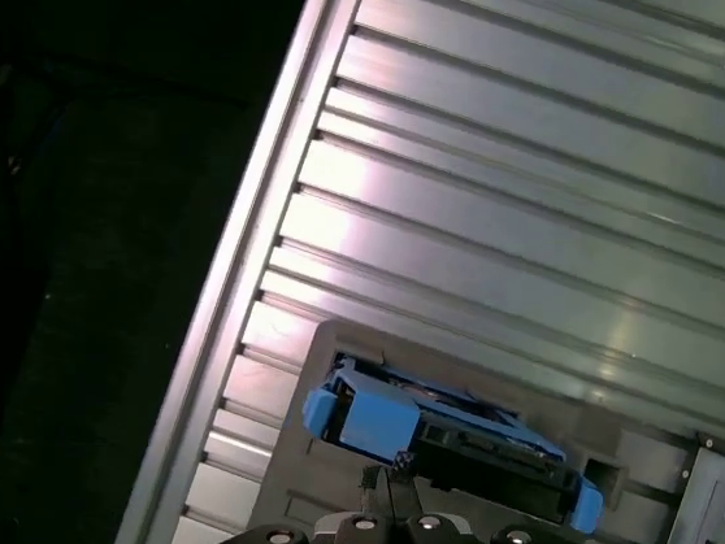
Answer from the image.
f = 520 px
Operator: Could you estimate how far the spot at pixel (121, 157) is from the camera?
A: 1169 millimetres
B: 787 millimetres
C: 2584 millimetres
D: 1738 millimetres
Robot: A
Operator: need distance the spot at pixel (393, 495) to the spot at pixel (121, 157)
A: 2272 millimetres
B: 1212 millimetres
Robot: B
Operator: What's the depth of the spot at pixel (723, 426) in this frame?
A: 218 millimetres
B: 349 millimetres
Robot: B
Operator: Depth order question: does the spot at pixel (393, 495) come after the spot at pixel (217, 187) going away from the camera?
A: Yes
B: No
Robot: B
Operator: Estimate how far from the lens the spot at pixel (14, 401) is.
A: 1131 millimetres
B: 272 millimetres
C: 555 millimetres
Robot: A
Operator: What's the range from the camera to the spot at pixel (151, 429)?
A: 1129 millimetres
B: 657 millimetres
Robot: A
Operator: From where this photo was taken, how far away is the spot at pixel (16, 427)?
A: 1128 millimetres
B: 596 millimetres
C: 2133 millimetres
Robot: A
